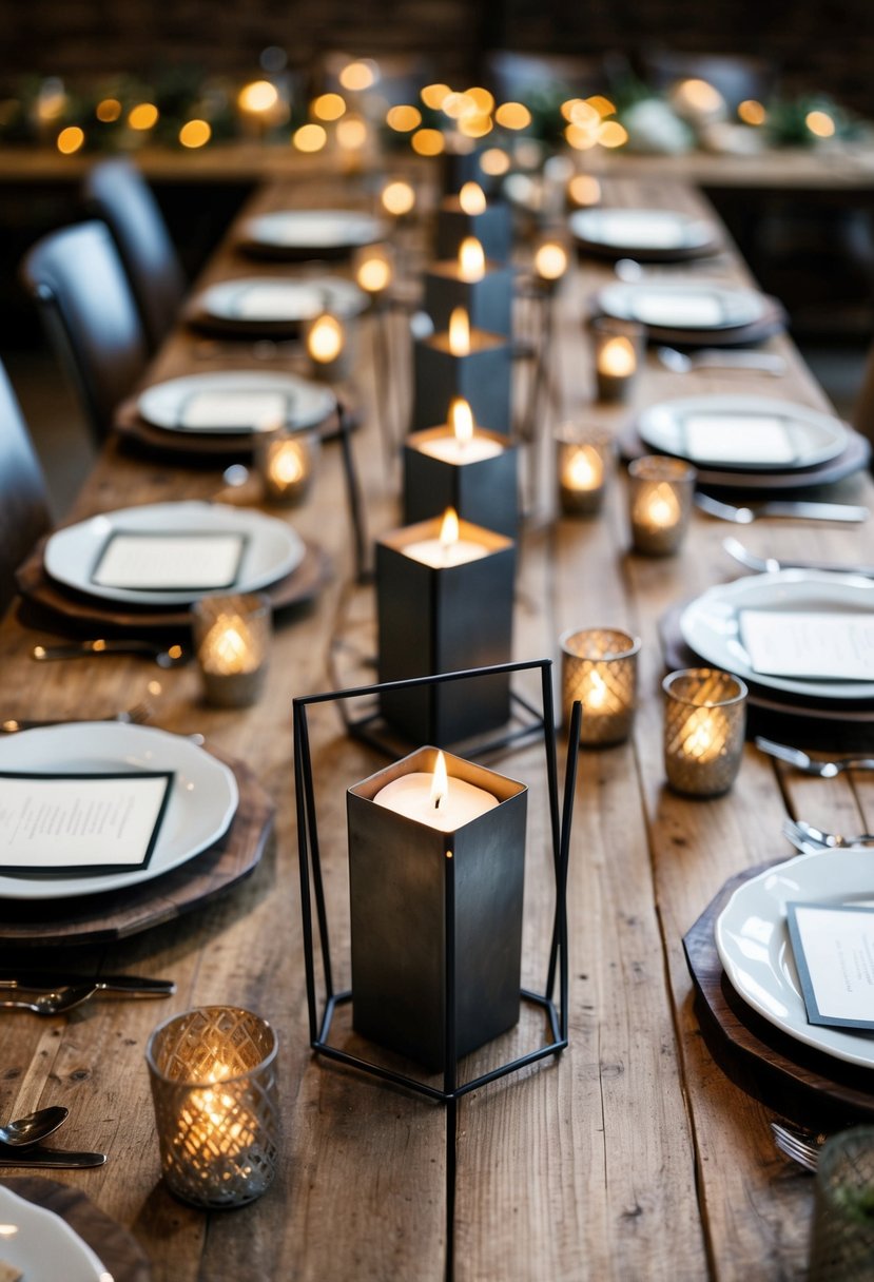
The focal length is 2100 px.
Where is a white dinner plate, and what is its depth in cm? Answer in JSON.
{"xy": [179, 520], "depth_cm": 210.3}
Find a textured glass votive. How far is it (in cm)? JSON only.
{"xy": [215, 1104], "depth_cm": 123.9}
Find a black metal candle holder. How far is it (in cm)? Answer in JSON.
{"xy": [450, 1009], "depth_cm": 127.9}
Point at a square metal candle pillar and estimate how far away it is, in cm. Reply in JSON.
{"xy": [435, 907], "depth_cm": 128.8}
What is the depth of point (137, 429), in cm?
241.0
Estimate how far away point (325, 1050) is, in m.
1.36
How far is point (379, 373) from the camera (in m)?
2.70
